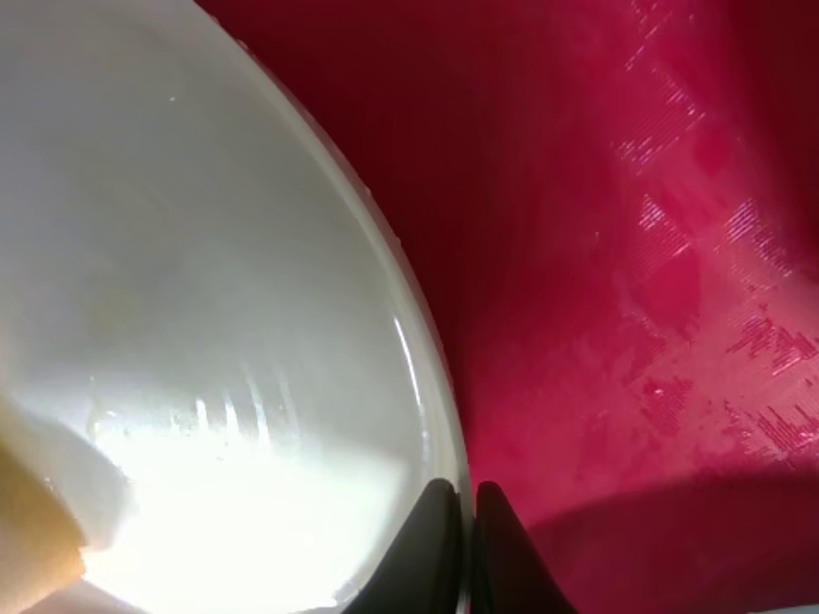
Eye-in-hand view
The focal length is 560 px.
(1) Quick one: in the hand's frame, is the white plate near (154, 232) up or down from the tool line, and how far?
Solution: up: 40 millimeters
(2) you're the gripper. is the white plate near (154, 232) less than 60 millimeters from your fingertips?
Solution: no
